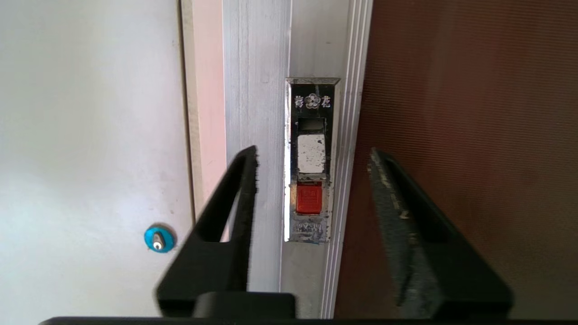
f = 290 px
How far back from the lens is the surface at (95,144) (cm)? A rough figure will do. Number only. 45
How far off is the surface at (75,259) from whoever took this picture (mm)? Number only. 521
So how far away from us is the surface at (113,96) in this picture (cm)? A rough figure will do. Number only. 42
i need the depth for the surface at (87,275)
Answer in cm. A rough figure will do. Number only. 53
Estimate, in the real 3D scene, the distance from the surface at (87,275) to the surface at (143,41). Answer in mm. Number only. 431
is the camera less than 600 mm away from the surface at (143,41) yes
